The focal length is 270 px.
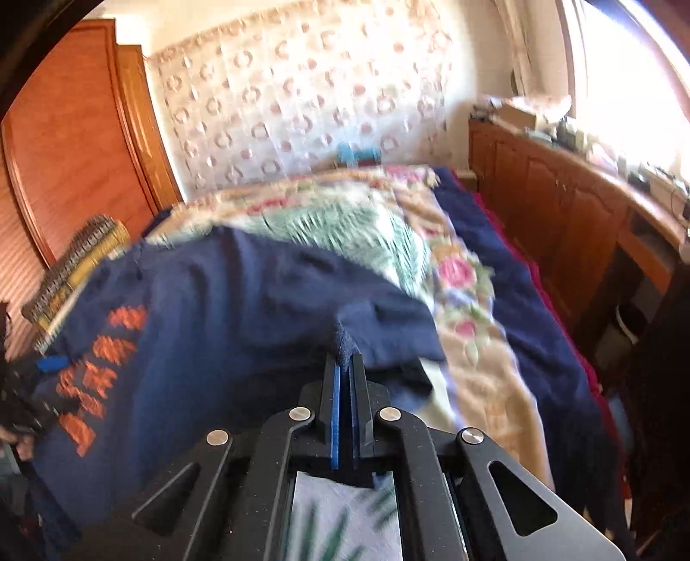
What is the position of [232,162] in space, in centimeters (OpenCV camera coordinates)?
(-87.3, -107.9, 186.7)

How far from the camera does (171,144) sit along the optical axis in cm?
170.4

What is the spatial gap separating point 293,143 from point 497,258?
171.3cm

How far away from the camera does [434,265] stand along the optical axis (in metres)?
0.67

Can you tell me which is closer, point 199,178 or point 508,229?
point 508,229

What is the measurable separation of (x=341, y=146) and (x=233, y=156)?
85.7 centimetres

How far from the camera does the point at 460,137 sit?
63.73 inches

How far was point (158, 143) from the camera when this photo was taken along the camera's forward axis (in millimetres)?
1611

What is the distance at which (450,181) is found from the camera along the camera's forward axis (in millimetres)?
1092

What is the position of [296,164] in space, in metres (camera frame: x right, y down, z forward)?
(-0.348, -1.012, 1.890)

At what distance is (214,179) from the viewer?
196.2 centimetres

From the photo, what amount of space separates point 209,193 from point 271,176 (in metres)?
0.61

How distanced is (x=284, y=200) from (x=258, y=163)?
104.5 centimetres

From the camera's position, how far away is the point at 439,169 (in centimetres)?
121.5

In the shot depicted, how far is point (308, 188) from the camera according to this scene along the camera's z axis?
1.19 m

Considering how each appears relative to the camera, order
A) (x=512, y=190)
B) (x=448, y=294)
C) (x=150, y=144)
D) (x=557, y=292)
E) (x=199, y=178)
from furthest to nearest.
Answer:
(x=199, y=178), (x=150, y=144), (x=512, y=190), (x=557, y=292), (x=448, y=294)

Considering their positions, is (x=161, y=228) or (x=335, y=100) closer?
(x=161, y=228)

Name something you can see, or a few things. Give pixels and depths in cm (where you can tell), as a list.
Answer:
- wooden wardrobe (73,129)
- wooden cabinet (561,203): 84.9 cm
- floral blanket (466,276): 62.1 cm
